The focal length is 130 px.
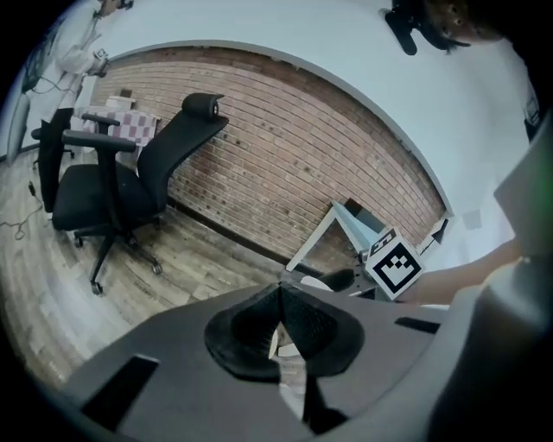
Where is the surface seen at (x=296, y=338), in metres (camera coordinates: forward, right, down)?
(0.076, 0.014, 0.088)

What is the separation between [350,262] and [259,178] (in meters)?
1.144

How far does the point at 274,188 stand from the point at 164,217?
98.3 centimetres

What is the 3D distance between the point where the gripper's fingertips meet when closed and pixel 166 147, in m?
0.862

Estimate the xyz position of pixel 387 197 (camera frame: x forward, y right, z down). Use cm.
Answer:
(85.9, 87.9, -18.1)

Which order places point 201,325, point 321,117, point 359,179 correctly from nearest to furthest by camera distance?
point 201,325
point 321,117
point 359,179

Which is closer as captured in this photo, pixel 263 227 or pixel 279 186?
pixel 279 186

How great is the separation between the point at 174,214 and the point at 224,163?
26.90 inches

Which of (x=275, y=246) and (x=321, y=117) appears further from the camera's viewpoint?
(x=275, y=246)

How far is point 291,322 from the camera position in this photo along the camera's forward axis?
0.083 metres

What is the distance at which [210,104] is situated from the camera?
0.470 metres

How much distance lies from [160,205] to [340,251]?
137.5 centimetres

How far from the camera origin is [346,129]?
704 mm

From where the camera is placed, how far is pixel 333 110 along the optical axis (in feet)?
2.167

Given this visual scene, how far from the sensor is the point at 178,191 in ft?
3.312

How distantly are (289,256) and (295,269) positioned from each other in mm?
171

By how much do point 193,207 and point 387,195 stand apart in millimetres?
1645

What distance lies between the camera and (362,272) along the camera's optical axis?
0.182m

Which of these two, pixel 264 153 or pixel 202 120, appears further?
pixel 264 153

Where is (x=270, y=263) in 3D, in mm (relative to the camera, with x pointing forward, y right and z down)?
(1164, -60, 404)

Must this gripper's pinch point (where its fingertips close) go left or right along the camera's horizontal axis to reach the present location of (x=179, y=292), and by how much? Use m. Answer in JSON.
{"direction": "left", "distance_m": 0.578}

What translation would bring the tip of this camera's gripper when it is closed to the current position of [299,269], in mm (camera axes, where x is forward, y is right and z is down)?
(1131, 209, 443)

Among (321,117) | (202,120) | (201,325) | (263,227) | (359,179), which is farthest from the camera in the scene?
(263,227)

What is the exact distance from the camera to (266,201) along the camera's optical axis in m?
0.980

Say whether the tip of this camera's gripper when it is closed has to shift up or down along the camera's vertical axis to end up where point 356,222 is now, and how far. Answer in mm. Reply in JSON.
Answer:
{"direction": "up", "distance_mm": 40}

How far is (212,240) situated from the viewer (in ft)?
3.444

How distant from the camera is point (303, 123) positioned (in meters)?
0.722
